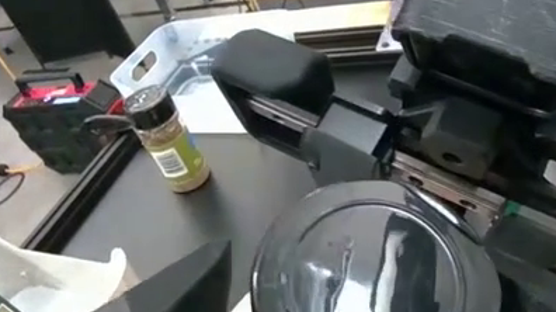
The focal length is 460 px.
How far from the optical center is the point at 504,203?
0.144 metres

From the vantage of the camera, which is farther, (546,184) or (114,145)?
(114,145)

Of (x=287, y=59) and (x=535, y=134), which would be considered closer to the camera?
(x=535, y=134)

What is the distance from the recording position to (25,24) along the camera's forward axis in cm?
303.2

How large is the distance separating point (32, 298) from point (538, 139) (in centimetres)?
43.5

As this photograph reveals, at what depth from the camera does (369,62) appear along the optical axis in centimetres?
55.1

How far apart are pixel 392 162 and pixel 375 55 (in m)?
0.413

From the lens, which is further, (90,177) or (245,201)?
(90,177)

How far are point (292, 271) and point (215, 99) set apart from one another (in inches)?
20.40

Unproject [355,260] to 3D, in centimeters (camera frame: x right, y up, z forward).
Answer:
(1.4, -1.9, 8.1)

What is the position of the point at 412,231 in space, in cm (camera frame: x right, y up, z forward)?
(2.5, -1.4, 8.3)

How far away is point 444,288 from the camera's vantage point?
0.076 metres

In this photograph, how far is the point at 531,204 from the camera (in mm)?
142

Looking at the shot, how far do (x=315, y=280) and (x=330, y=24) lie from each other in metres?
0.610

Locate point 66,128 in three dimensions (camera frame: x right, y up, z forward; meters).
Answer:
(-0.874, 0.112, 1.939)

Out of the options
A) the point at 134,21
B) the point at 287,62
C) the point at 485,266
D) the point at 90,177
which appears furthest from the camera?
the point at 134,21

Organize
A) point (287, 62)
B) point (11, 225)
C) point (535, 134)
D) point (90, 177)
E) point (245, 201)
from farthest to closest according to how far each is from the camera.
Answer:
point (11, 225) → point (90, 177) → point (245, 201) → point (287, 62) → point (535, 134)

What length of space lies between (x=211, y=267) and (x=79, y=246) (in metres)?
0.426

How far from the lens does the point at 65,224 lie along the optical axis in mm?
484

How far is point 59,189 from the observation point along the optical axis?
2.104 metres

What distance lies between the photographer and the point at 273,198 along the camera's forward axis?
17.02 inches

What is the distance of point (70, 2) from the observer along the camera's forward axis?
105.29 inches

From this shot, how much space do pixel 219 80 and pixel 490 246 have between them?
109mm
